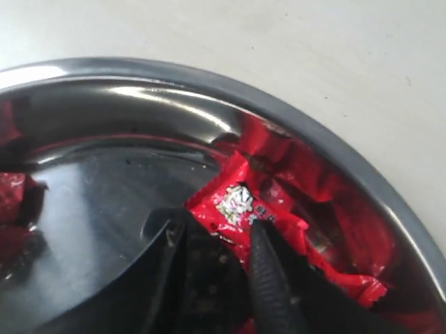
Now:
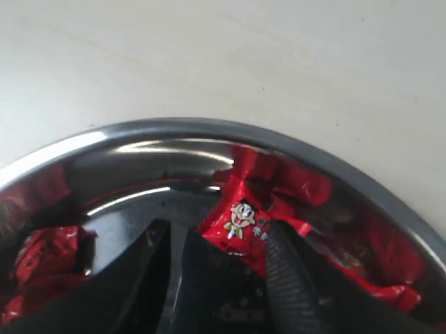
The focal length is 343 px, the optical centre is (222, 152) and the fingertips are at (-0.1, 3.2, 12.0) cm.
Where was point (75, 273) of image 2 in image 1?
[17, 226]
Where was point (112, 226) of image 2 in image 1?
[67, 179]
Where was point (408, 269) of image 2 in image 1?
[382, 263]
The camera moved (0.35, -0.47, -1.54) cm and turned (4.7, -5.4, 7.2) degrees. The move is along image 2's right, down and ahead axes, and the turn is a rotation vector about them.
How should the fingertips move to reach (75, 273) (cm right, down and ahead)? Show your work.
Match in image 1: (17, 226)
Lens distortion: small
With the camera's turn undone = (17, 226) rotated by (-4.7, 5.4, -7.2) degrees = (66, 274)
Parallax in x = 66 - 75 = -9 px, too small to triangulate
Depth by eye ~ 14.8 cm
Right of the camera = (x - centre x) * depth / focal length = (75 - 222) * 14.8 / 343 = -6.3 cm
Down from the camera = (y - centre y) * depth / focal length = (273 - 152) * 14.8 / 343 = 5.2 cm
Offset = (right, down, depth) - fingertips = (-6.3, 5.2, 14.8) - (-0.1, 3.2, 12.0) = (-6.2, 2.0, 2.8) cm
Between the fingers? no
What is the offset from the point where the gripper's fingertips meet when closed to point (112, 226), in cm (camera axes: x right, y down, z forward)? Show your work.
Match in image 1: (67, 179)
Lens distortion: small
With the camera's turn undone = (67, 179) rotated by (-4.7, 5.4, -7.2) degrees = (109, 223)
Parallax in x = 109 - 112 = -3 px, too small to triangulate
Depth by eye ~ 15.9 cm
Right of the camera = (x - centre x) * depth / focal length = (112 - 222) * 15.9 / 343 = -5.1 cm
Down from the camera = (y - centre y) * depth / focal length = (226 - 152) * 15.9 / 343 = 3.4 cm
Offset = (right, down, depth) - fingertips = (-5.1, 3.4, 15.9) - (-0.1, 3.2, 12.0) = (-5.0, 0.2, 3.9) cm
Between the fingers? no
